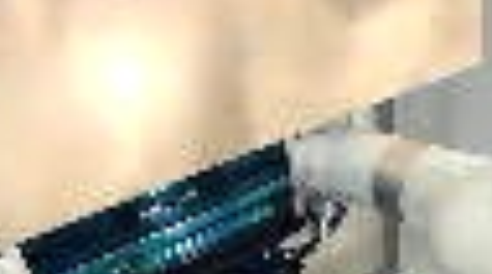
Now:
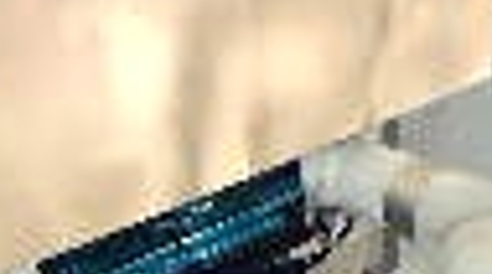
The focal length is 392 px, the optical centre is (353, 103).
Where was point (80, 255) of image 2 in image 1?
[64, 239]
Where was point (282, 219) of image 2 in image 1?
[270, 208]
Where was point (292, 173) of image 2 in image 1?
[279, 158]
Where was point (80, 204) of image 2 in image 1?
[67, 191]
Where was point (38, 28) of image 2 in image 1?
[30, 16]
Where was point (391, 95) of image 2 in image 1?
[379, 81]
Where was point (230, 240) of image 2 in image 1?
[217, 230]
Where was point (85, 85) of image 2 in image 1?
[74, 71]
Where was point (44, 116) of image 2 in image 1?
[34, 101]
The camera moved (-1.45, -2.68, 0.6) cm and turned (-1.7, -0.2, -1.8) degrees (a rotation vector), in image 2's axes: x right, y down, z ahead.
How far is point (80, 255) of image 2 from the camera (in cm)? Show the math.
Same point in image 1: (64, 239)
Lens distortion: too large to triangulate
Estimated depth: about 32.8 cm
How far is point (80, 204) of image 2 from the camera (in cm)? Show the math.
Same point in image 1: (67, 191)
Lens distortion: too large to triangulate
Estimated depth: about 27.7 cm
